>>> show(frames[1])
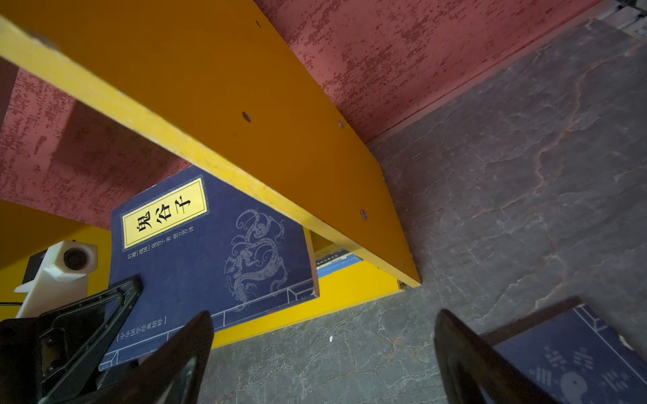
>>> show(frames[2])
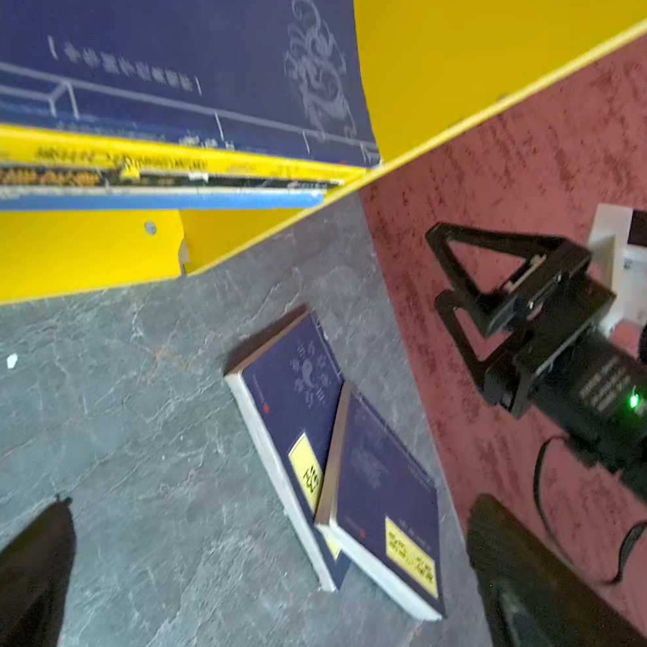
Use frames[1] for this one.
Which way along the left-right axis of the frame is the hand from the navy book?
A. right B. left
A.
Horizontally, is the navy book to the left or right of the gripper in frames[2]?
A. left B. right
A.
